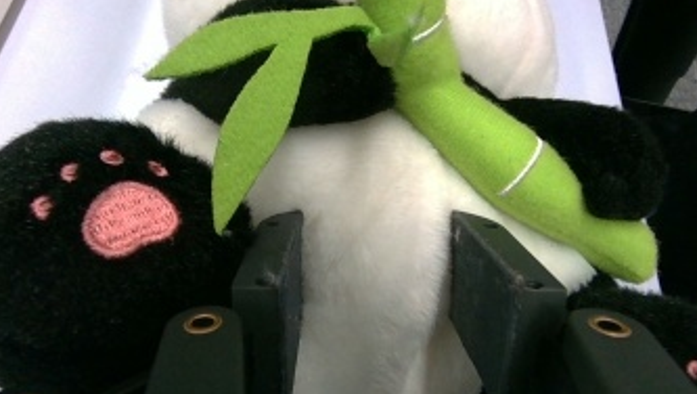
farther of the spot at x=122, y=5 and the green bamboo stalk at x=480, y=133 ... spot at x=122, y=5
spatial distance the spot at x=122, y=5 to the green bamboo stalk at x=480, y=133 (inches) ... 10.0
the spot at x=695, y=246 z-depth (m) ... 0.280
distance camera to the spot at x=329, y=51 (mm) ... 120
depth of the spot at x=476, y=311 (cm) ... 8.6
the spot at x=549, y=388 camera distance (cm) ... 7.2
